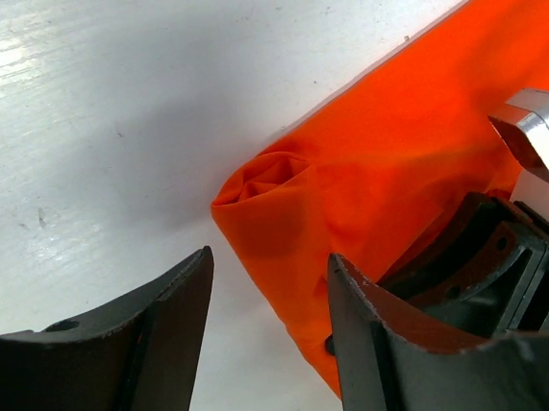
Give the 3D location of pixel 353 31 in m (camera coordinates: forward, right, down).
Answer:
(0.195, 0.041, -0.090)

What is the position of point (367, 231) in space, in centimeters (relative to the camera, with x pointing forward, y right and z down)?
(23.6, 5.9, 1.7)

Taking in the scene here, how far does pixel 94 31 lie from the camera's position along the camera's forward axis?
0.153 metres

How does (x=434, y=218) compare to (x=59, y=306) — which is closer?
(x=59, y=306)

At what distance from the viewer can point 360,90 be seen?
207 mm

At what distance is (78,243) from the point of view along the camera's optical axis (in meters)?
0.176

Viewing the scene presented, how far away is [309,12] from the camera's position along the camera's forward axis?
0.601 feet

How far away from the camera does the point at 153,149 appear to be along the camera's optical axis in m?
0.176

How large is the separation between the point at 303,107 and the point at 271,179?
1.66 inches

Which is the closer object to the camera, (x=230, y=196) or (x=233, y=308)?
(x=230, y=196)

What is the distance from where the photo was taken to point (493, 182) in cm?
26.2

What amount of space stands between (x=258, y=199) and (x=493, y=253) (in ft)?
0.377

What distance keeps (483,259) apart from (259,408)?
0.178m

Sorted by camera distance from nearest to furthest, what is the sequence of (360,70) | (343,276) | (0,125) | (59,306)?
(343,276) < (0,125) < (59,306) < (360,70)

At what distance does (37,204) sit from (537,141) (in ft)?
0.745

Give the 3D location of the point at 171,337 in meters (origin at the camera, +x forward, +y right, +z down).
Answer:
(0.099, -0.027, 0.035)

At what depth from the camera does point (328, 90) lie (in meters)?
0.200

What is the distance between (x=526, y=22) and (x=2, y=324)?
13.23 inches

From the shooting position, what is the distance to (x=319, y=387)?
273 mm

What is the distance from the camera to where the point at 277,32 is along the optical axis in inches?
7.11

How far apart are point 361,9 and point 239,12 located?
0.066m

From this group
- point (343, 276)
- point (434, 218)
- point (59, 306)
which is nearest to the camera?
point (343, 276)

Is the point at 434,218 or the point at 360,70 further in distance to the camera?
the point at 434,218
